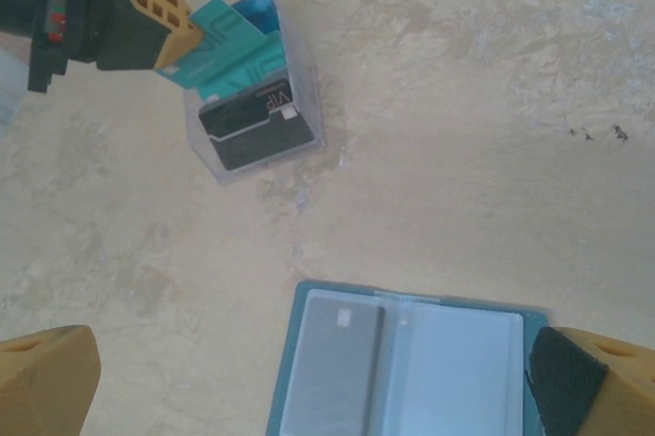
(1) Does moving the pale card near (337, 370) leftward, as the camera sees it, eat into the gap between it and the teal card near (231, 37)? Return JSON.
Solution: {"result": "yes"}
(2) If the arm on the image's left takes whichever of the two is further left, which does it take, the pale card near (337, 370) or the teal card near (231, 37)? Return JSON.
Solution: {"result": "the teal card"}
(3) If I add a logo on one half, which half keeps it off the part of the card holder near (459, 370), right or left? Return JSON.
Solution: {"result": "left"}
